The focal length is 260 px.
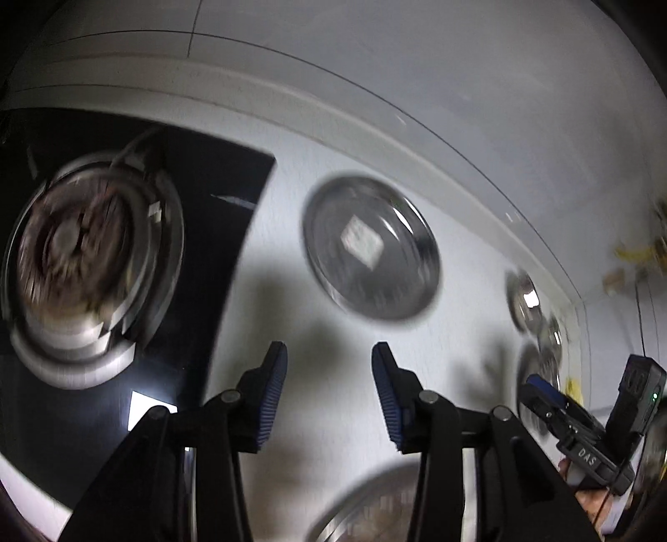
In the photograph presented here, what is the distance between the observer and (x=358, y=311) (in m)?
0.228

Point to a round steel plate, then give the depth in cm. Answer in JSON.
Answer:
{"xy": [354, 286], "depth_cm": 23.7}

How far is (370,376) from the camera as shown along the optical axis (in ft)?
0.706

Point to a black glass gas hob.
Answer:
(217, 292)

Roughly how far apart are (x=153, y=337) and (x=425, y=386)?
9.86 inches

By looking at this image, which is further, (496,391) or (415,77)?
(496,391)

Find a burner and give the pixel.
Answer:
(84, 259)

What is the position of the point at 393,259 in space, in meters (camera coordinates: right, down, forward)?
(0.068, -0.021, 0.270)

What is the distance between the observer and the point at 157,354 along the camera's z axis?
141 mm

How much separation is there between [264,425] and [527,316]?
0.510 metres

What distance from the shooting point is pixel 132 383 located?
125 millimetres

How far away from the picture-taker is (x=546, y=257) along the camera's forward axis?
0.400m

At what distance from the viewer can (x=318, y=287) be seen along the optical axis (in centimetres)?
22.0

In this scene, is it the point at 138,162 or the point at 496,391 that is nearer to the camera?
the point at 138,162

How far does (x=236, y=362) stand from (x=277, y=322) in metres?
0.045

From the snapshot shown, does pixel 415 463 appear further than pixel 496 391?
No

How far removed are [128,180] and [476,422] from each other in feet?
0.869

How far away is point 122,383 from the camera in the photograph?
0.399 feet

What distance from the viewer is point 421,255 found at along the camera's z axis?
283 mm

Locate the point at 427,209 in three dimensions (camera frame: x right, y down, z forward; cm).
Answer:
(13.5, -9.8, 33.1)
